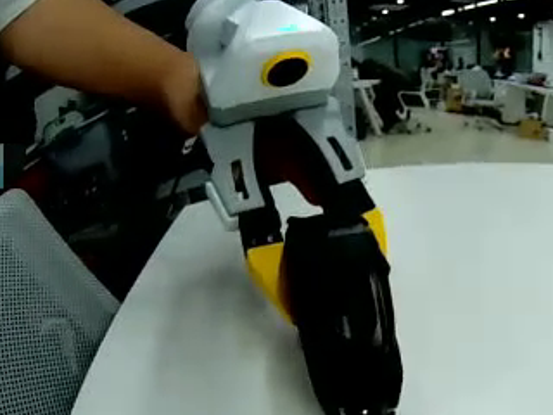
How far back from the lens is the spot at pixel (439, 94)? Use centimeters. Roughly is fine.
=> about 488 cm
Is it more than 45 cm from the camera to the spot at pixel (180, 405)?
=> no
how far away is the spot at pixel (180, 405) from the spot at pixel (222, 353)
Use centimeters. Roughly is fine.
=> about 5 cm
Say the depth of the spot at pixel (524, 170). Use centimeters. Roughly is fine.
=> about 50 cm
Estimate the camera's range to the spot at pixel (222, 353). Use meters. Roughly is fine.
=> about 0.24 m
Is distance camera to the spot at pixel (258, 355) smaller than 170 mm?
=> no
